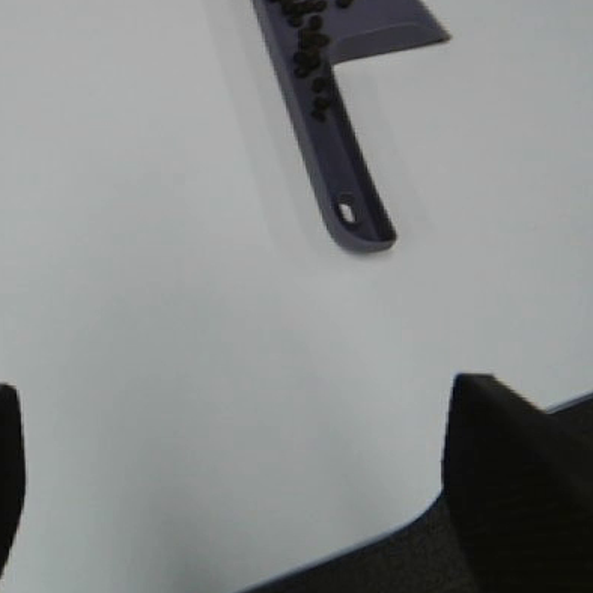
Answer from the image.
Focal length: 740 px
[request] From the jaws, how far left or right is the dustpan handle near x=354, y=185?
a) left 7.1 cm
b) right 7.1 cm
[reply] b
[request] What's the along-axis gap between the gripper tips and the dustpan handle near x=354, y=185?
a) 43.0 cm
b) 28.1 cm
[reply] b
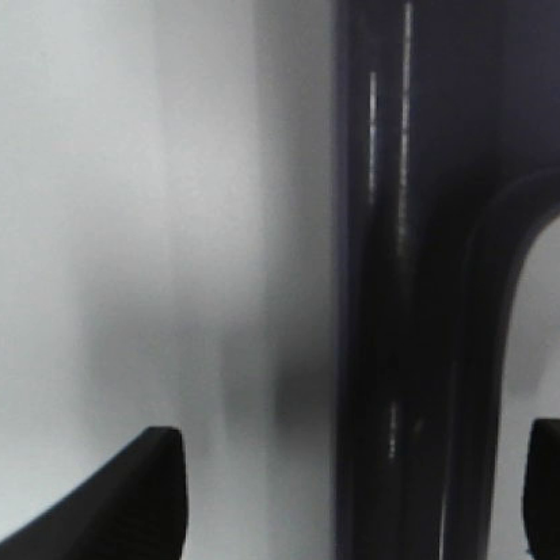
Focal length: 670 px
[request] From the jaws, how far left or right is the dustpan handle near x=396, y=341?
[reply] right 0.9 cm
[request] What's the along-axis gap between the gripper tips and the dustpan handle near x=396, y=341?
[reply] 2.0 cm
